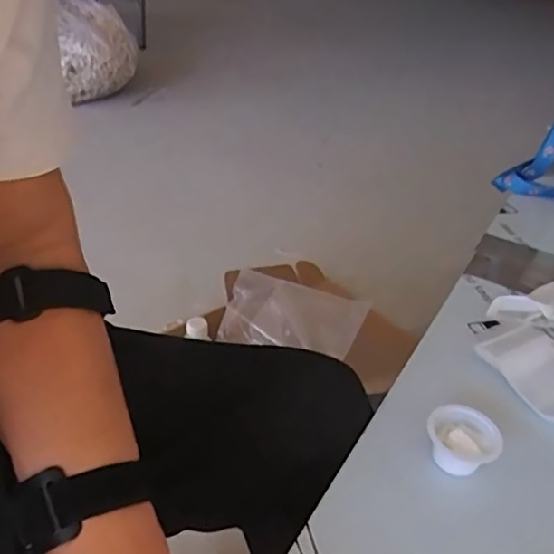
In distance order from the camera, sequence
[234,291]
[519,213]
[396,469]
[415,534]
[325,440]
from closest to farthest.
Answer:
[415,534]
[396,469]
[325,440]
[519,213]
[234,291]

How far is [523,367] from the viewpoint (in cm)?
50.8

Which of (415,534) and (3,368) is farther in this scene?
(415,534)

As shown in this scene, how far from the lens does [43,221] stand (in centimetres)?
31.2

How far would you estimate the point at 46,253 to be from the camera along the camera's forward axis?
0.31 meters

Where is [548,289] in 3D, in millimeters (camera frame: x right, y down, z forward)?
(299, 13, 629)

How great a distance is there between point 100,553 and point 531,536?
0.28 metres

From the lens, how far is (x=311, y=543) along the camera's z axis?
0.38 metres

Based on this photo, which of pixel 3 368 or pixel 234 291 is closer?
pixel 3 368

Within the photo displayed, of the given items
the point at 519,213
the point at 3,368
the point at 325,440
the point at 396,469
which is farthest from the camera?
the point at 519,213

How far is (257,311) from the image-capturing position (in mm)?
1129

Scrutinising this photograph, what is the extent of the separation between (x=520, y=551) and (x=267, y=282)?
2.695 feet

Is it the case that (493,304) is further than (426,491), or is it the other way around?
(493,304)

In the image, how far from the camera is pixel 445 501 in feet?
1.35

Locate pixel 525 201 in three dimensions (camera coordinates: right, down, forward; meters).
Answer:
(0.367, -0.112, 0.846)

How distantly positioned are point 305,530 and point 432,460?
4.65 inches

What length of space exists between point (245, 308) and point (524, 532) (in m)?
0.80

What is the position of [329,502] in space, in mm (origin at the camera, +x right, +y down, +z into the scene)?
(36, 155, 397)

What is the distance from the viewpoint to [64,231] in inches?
12.58

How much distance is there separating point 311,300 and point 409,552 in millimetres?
766

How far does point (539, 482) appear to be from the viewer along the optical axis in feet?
1.40

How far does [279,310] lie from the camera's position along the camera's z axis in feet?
3.66

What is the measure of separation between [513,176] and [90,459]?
77.3cm
